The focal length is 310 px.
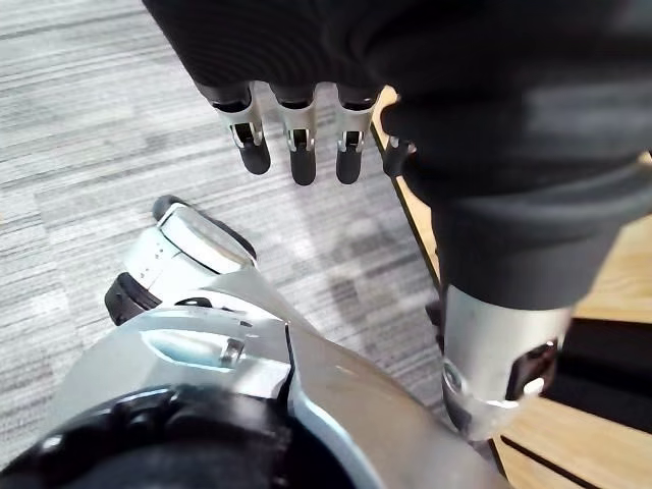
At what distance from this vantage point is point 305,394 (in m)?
0.09

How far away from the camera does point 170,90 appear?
577 millimetres

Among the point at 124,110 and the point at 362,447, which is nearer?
the point at 362,447

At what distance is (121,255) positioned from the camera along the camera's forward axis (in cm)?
52.6

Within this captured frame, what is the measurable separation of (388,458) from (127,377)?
8.5 cm

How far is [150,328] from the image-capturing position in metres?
0.12

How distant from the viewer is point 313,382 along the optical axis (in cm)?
10.0

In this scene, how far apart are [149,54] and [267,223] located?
1.250ft

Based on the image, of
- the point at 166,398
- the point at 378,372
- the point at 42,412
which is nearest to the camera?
the point at 166,398

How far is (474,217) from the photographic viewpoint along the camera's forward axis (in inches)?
2.43

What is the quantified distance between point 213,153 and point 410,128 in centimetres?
59.2

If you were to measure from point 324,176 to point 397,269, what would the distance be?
0.25m

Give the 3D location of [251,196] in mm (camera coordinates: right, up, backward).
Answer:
(-159, 110, -587)

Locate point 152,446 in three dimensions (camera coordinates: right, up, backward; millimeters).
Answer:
(-47, -50, -80)

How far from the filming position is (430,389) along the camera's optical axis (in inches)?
25.49

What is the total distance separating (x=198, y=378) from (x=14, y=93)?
717 millimetres

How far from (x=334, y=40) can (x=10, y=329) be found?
674mm

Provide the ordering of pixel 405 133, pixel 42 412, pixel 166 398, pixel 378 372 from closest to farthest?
pixel 405 133 < pixel 166 398 < pixel 378 372 < pixel 42 412

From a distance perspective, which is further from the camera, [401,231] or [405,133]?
[401,231]

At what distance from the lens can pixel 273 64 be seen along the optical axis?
0.08 m

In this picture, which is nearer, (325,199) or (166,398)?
(166,398)

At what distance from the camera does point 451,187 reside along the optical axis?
6.2cm

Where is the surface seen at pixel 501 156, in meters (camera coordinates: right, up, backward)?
(0.028, 0.016, -0.052)
